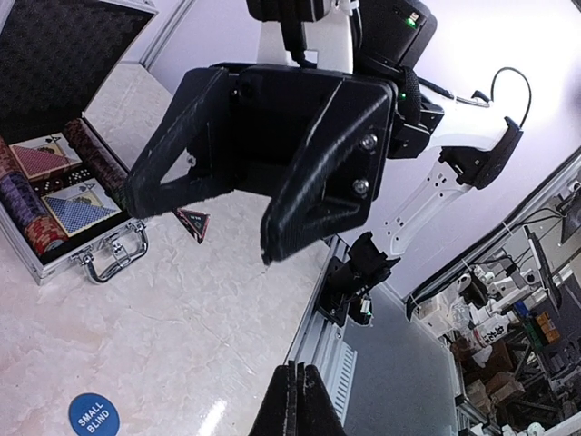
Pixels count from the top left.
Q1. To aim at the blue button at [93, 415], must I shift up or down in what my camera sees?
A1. Down.

